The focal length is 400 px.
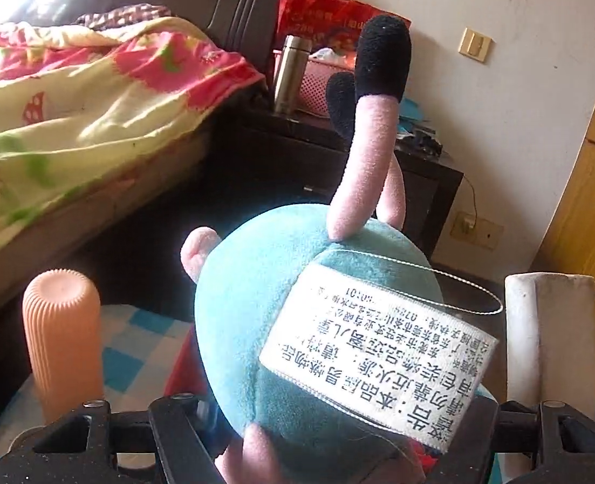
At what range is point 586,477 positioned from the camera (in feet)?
0.166

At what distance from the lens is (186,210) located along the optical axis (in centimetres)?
85.3

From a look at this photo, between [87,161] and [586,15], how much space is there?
139.7 cm

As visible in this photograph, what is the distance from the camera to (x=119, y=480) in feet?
0.195

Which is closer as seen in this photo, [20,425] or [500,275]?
[20,425]

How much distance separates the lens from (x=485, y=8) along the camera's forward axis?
38.67 inches

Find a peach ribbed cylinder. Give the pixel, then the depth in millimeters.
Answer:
(60, 335), 221 millimeters

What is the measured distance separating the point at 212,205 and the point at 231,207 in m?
0.047

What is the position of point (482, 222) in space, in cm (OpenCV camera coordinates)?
(60.0, -7.3, 122.0)

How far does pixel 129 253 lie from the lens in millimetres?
640

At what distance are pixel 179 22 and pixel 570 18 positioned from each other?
3.812 feet

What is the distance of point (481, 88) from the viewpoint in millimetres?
1074

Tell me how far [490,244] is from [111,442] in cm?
135.1

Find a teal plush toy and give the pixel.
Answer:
[274, 351]

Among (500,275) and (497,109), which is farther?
(500,275)

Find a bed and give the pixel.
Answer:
[31,125]

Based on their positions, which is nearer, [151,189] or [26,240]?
[26,240]

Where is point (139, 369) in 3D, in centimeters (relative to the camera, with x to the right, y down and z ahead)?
(-18.4, 14.2, 42.5)

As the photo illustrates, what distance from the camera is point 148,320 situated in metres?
0.508

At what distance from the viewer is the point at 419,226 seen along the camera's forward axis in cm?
84.8
